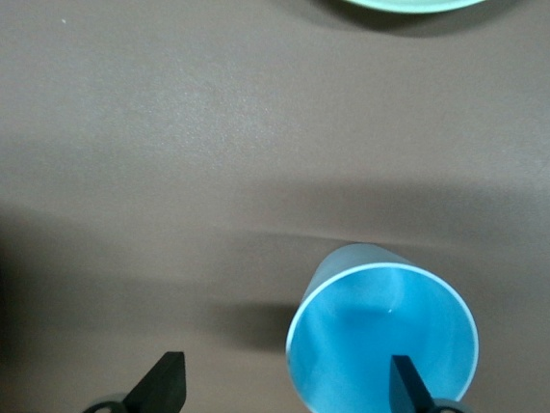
Q1. Compared with the jaws, is the cup at <380, 348> on the left or the right?
A1. right

Q2. Tell me how far into the scene the cup at <380, 348> sits, measured from the camera. Roughly is fine.
A2. 211 millimeters

